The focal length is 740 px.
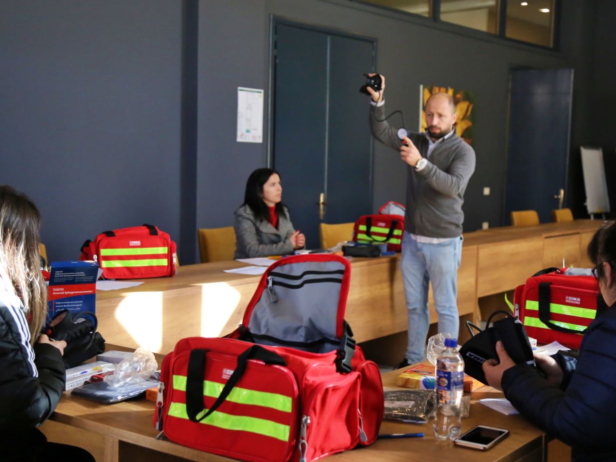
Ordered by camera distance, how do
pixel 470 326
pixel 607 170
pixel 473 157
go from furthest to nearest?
1. pixel 607 170
2. pixel 473 157
3. pixel 470 326

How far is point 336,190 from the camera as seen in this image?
7070 mm

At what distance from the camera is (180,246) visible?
5.88 metres

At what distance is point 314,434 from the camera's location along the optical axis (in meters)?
1.55

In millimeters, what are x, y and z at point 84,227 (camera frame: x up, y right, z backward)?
(26, -1580, -5212)

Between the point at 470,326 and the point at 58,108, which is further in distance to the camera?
the point at 58,108

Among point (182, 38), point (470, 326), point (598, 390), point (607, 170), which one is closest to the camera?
point (598, 390)

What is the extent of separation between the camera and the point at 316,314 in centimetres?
206

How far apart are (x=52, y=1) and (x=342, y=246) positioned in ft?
8.21

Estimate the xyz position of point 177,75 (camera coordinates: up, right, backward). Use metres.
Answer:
(1.20, -1.01, -5.70)

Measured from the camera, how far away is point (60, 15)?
4.93 meters

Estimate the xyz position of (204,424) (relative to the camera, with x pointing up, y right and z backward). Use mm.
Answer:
(-432, -230, -1642)

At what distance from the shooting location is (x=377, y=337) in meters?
4.54

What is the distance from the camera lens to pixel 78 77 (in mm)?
5069

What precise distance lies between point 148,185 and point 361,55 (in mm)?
2698

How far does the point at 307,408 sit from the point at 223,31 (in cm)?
468

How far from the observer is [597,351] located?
1608 mm

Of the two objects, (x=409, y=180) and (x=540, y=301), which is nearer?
(x=540, y=301)

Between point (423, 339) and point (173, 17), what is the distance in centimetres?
310

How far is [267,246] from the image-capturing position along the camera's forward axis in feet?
15.2

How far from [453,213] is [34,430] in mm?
2871

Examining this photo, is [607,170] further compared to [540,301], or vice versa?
[607,170]

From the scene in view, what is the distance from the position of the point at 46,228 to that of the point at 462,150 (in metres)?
2.81
